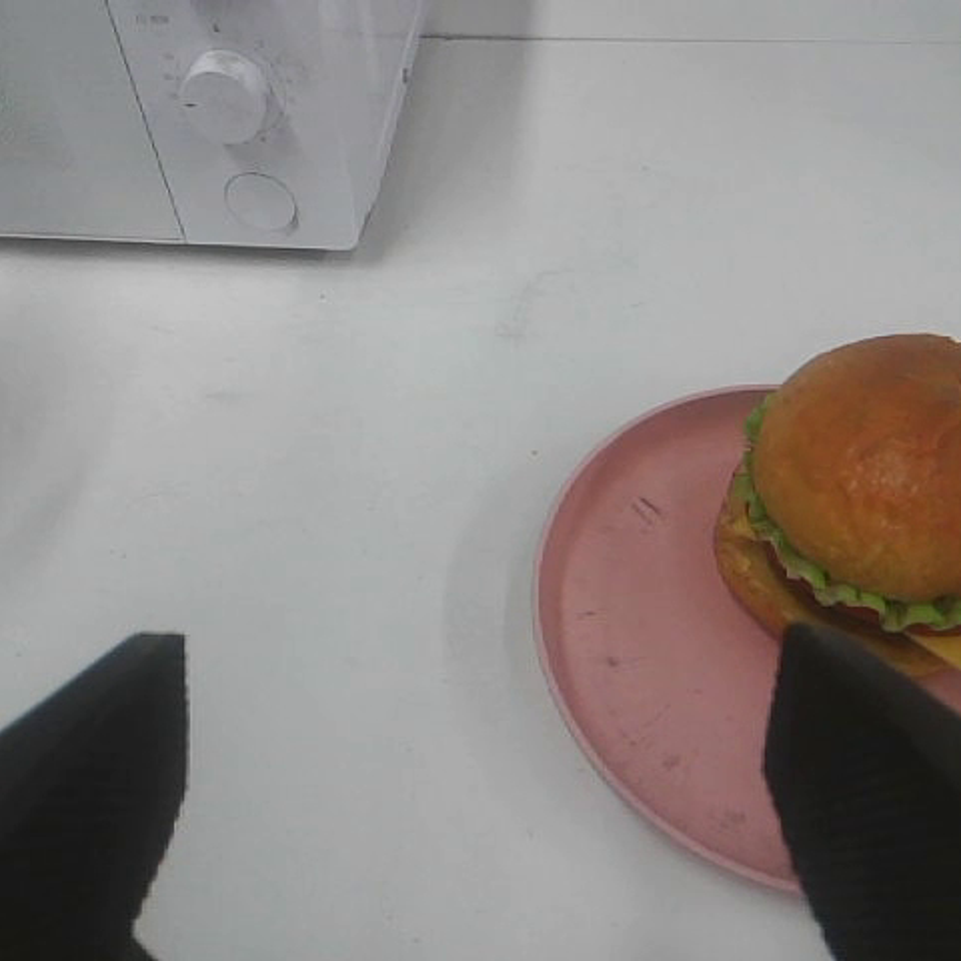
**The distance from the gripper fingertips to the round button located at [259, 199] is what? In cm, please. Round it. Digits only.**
42

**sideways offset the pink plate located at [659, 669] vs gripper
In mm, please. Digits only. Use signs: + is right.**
74

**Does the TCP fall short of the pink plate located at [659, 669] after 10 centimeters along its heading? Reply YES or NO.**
YES.

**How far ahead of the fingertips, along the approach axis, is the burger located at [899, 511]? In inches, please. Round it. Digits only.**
7

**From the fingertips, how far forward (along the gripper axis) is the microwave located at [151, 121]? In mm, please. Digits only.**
394

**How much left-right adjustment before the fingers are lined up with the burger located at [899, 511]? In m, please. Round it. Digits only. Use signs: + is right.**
0.14

